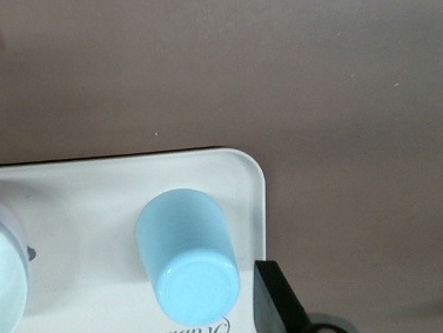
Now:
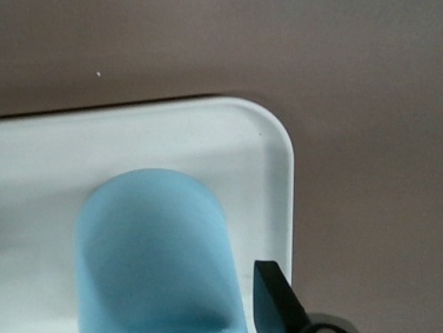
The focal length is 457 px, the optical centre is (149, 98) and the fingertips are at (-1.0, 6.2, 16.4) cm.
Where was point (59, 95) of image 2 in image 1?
[133, 146]
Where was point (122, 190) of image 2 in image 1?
[167, 199]
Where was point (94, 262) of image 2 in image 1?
[156, 234]
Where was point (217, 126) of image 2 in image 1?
[220, 164]
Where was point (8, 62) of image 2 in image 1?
[107, 127]
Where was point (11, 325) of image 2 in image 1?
[96, 285]
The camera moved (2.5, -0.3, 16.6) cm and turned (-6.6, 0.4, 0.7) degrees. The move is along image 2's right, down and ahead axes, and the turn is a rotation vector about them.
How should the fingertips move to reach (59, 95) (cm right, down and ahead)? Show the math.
Same point in image 1: (133, 146)
Lens distortion: small
With the camera's turn undone = (133, 146) rotated by (6.6, -0.4, -0.7) degrees = (130, 93)
Disparity in x = 130 - 59 = 71 px
Pixels from centre = 130 - 149 = -19 px
Depth = (focal length * move right - pixels from centre * move ahead) / disparity = (457 * 2.5 - (-19) * 16.6) / 71 = (1142.5 - (-315.4)) / 71 = 1457.9 / 71 = 20.5 cm
Right of the camera = (x - centre x) * depth / focal length = (59 - 149) * 20.5 / 457 = -4.0 cm
Down from the camera = (y - centre y) * depth / focal length = (95 - 98) * 20.5 / 457 = -0.1 cm
Offset = (right, down, depth) - fingertips = (-4.0, -0.1, 20.5) - (-1.0, 6.2, 16.4) = (-3.0, -6.3, 4.1) cm
Between the fingers? no
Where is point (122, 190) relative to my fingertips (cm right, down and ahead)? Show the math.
Same point in image 1: (167, 199)
Lens distortion: small
With the camera's turn undone = (167, 199) rotated by (6.6, -0.4, -0.7) degrees = (164, 145)
Disparity in y = 145 - 190 = -45 px
Pixels from centre = 145 - 98 = 47 px
Depth = (focal length * move down - pixels from centre * move ahead) / disparity = (457 * (-0.3) - 47 * 16.6) / (-45) = (-137.1 - 780.2) / (-45) = -917.3 / (-45) = 20.4 cm
Right of the camera = (x - centre x) * depth / focal length = (122 - 149) * 20.4 / 457 = -1.2 cm
Down from the camera = (y - centre y) * depth / focal length = (190 - 98) * 20.4 / 457 = 4.1 cm
Offset = (right, down, depth) - fingertips = (-1.2, 4.1, 20.4) - (-1.0, 6.2, 16.4) = (-0.2, -2.1, 4.0) cm
Between the fingers? no
